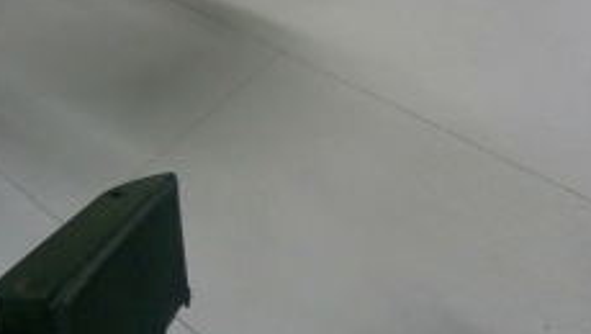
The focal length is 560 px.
Which one's nearer, the surface at (199, 214) or the surface at (6, 52)? Reply in plain English.
For the surface at (199, 214) versus the surface at (6, 52), closer to the camera is the surface at (199, 214).
Can you see whether the surface at (430, 158) or the surface at (250, 75) is farther from the camera? Reply in plain English.
Comparing the surface at (430, 158) with the surface at (250, 75), the object at greater depth is the surface at (250, 75).
Looking at this photo, what's the depth of the surface at (435, 55)? Reply in plain English.
In this image, the depth of the surface at (435, 55) is roughly 7.6 inches.
distance from camera to the surface at (155, 19)? Reply in plain English.
Looking through the camera, the surface at (155, 19) is about 8.9 inches away.
Range to the surface at (445, 60)? Reply in plain English.
From the viewpoint of this photo, the surface at (445, 60) is 7.6 inches away.
